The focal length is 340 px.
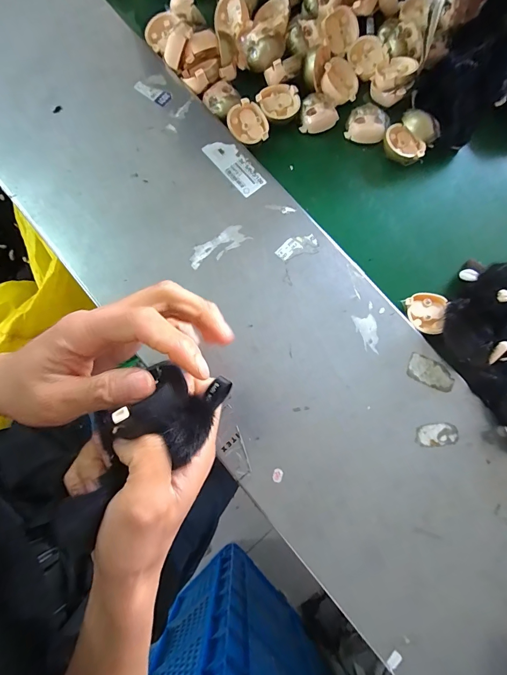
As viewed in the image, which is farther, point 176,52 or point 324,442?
point 176,52

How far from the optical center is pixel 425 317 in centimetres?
37.8

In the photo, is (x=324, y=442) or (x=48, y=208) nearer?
(x=324, y=442)

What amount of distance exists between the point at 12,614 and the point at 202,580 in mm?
740

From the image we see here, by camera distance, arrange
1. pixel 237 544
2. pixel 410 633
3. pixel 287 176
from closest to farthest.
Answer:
pixel 410 633, pixel 287 176, pixel 237 544

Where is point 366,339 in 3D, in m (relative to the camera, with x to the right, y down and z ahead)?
(0.118, 0.002, 0.360)

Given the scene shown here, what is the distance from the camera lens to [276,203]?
38.5 cm

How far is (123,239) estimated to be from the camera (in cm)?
37.2

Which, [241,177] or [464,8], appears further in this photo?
[464,8]

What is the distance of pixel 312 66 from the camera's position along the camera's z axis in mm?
411

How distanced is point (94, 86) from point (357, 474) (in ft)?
1.72

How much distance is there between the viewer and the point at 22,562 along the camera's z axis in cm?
32.1

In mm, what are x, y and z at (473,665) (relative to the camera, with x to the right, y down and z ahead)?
(196, 293, 308)

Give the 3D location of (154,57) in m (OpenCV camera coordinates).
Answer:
(-0.118, -0.337, 0.414)

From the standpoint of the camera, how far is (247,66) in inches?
16.60

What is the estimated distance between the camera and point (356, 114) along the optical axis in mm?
415

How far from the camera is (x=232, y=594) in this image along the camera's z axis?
729 mm

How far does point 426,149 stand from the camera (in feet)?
1.36

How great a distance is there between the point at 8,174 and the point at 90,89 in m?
0.14

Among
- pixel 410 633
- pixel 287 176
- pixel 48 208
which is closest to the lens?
pixel 410 633

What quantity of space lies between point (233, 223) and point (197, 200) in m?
0.05

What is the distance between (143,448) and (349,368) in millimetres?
231

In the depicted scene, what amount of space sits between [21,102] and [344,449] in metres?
0.53
